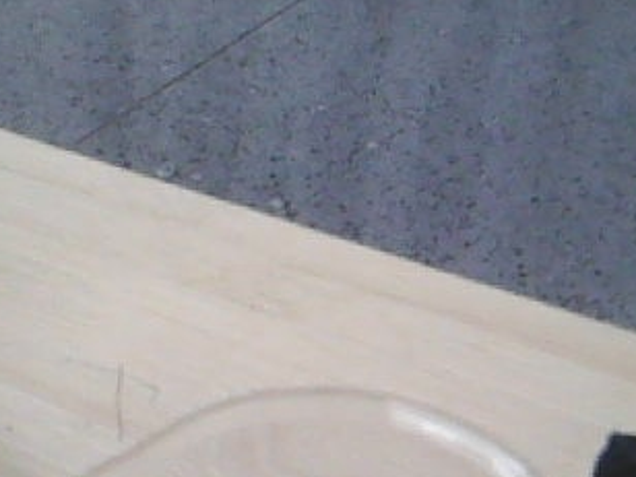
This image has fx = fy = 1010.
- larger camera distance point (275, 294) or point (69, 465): point (275, 294)
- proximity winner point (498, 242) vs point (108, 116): point (498, 242)
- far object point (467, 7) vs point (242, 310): point (467, 7)
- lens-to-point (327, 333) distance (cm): 21
